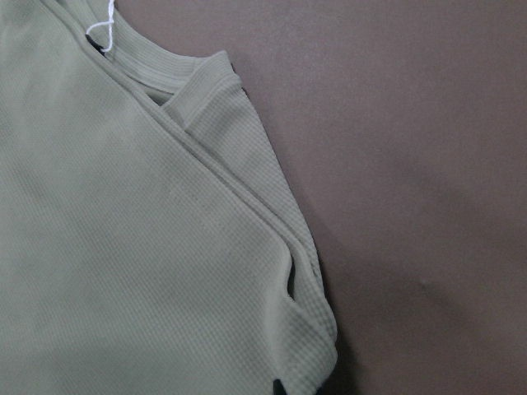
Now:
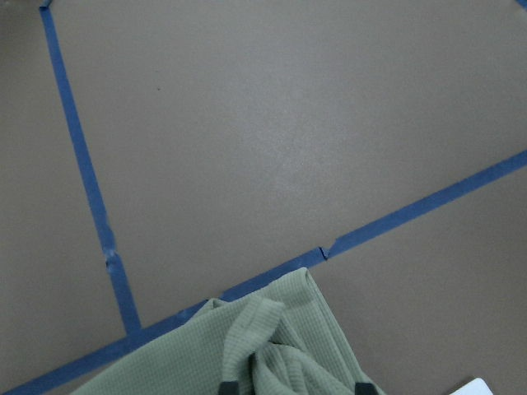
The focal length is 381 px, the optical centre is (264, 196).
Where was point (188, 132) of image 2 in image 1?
out of view
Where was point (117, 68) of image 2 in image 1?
out of view
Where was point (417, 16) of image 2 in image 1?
out of view
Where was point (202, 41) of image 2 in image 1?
out of view
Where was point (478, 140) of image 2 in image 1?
out of view
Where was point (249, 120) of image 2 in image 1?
out of view
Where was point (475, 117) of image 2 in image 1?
out of view
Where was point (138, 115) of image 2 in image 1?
out of view
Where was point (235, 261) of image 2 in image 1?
out of view
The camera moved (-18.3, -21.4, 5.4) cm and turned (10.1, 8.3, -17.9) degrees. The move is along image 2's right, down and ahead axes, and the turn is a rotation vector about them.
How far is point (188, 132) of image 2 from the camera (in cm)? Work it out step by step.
Match in image 1: out of view, so can't triangulate
Estimated depth ≈ 29.8 cm
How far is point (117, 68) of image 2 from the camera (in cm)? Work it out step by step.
Match in image 1: out of view, so can't triangulate
Estimated depth ≈ 33.6 cm
